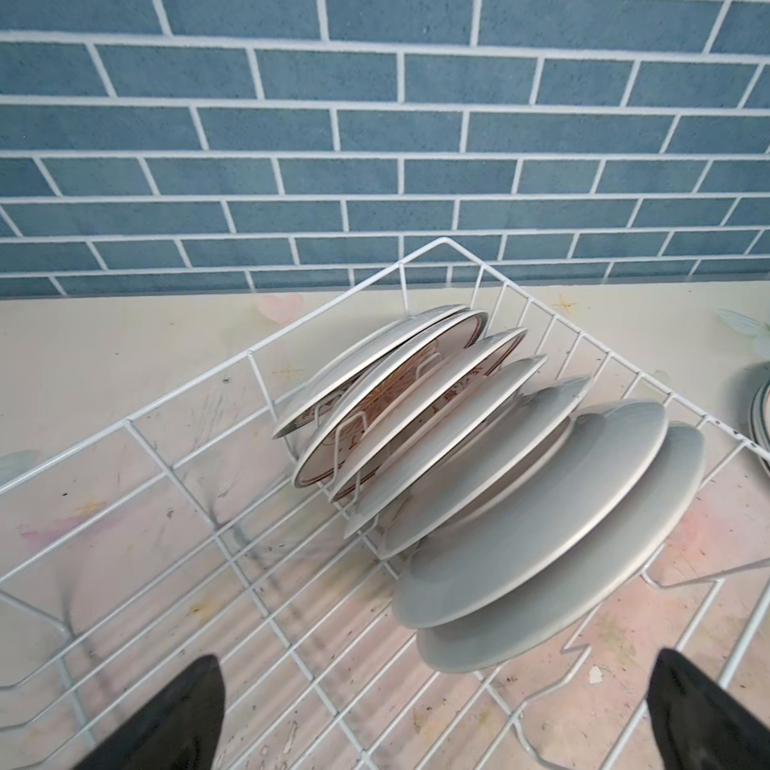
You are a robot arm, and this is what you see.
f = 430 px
> State the lateral offset of the dish rack seen at (168, 532) with respect to the gripper tips.
Left: 8.2 inches
> Along the approach direction, how far is the dish rack seen at (168, 532) past the fingertips?
8.4 inches
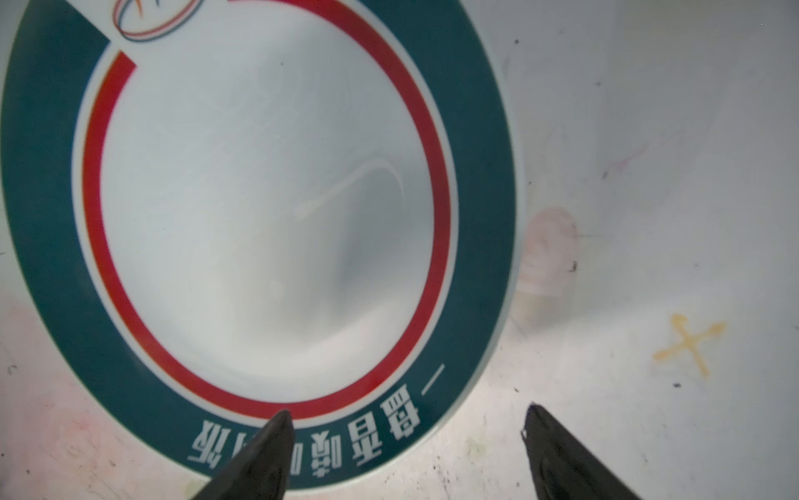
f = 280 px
> State the lateral offset of the orange cross seen at (690, 344) with respect to the gripper tips.
Right: 4.4 inches
> Along the approach direction, how far is the green-rimmed plate seen at (259, 207) past the fingertips?
2.3 inches
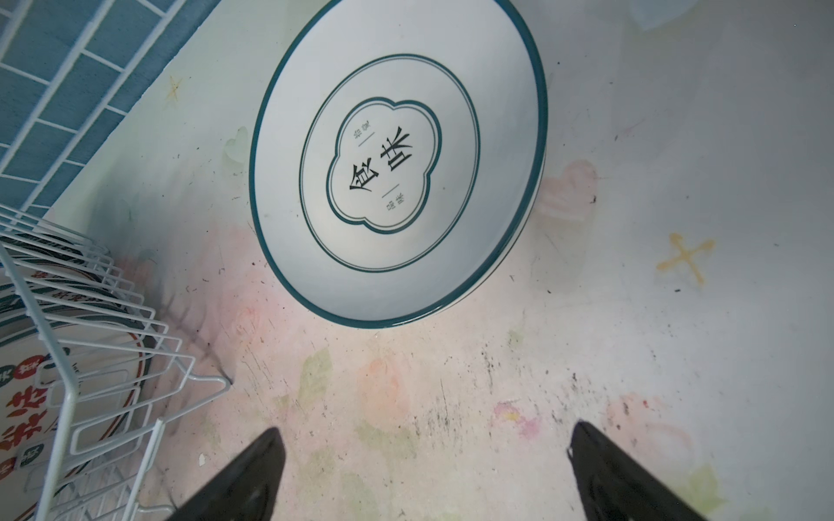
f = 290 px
> State the lateral offset of the flat plate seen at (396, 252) with respect to the gripper tips.
Left: 0.6 inches
> Along the approach direction, how far is the flat plate past the fingertips?
4.7 inches
